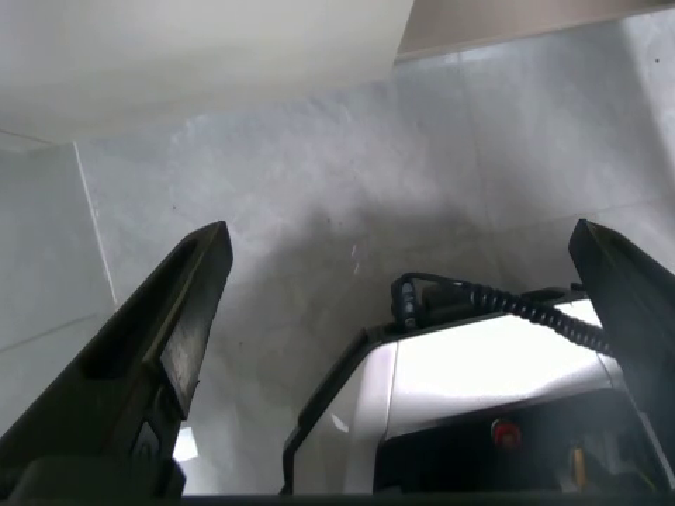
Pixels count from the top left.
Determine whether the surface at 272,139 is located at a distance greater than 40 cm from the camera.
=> Yes
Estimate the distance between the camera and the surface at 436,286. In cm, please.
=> 49.1 cm
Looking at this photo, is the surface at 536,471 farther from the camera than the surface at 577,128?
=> No
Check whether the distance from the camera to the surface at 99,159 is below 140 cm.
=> Yes
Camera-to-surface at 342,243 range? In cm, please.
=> 65.4 cm
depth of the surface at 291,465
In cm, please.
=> 47.7 cm
